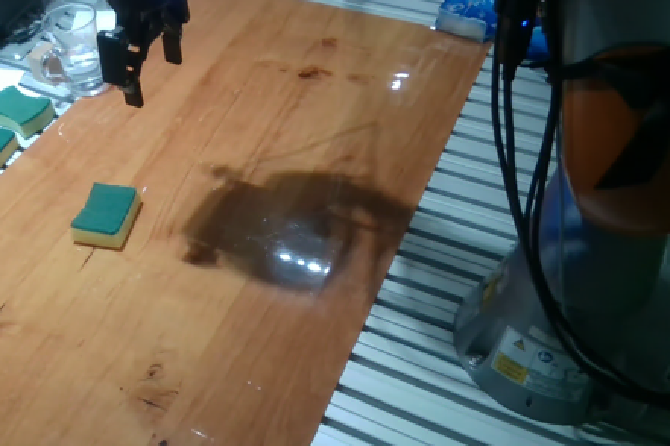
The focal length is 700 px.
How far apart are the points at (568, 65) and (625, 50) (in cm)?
4.0
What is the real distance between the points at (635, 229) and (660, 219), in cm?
1.8
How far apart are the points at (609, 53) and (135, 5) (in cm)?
45.2
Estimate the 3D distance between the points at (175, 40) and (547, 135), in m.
0.459
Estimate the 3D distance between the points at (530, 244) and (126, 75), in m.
0.453
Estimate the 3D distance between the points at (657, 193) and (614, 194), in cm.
2.6
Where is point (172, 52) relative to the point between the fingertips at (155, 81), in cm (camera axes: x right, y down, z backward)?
1.8, -3.8, -1.4
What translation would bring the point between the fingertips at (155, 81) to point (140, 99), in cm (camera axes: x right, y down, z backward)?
-1.2, 2.9, 3.8
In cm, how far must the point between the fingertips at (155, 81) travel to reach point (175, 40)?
5.4
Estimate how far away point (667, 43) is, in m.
0.449
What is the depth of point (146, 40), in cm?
76.1
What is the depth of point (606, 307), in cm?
64.4
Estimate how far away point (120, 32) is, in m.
0.735
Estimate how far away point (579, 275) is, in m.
0.651
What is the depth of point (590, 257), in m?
0.651
